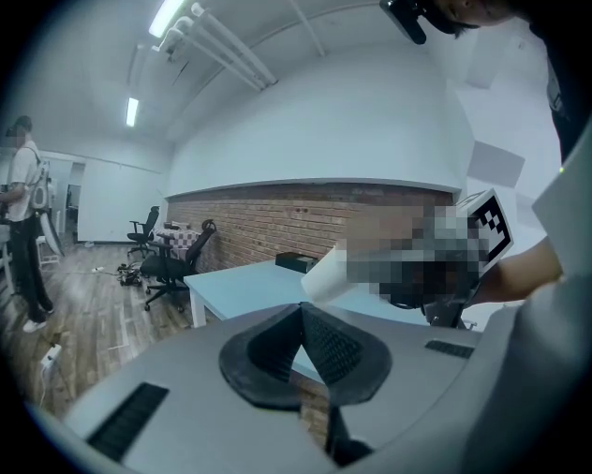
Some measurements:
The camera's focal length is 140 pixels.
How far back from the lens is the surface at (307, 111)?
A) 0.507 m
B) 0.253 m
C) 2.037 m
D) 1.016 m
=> D) 1.016 m
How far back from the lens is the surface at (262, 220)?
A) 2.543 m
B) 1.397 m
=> B) 1.397 m
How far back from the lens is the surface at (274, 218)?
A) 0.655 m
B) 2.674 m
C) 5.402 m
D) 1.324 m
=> D) 1.324 m
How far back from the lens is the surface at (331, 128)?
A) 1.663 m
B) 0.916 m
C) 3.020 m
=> B) 0.916 m
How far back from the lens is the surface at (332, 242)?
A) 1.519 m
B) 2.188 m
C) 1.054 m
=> C) 1.054 m
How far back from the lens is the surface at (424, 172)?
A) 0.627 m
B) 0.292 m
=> A) 0.627 m
